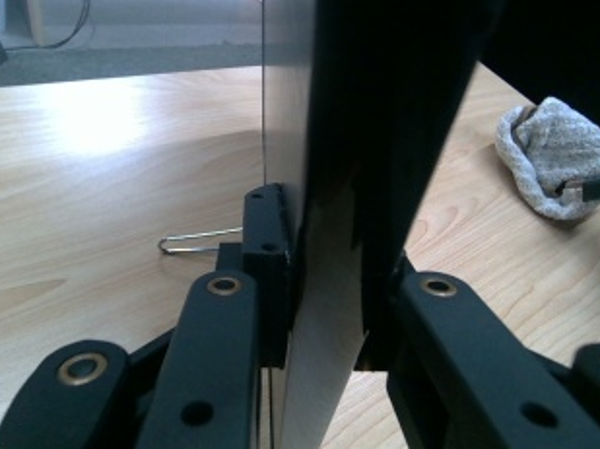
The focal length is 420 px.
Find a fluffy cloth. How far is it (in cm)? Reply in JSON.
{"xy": [558, 150], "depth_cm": 43.2}
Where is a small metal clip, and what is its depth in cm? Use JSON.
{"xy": [166, 249], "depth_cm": 28.4}
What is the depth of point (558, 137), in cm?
42.7
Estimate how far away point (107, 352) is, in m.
0.062
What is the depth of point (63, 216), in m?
0.279
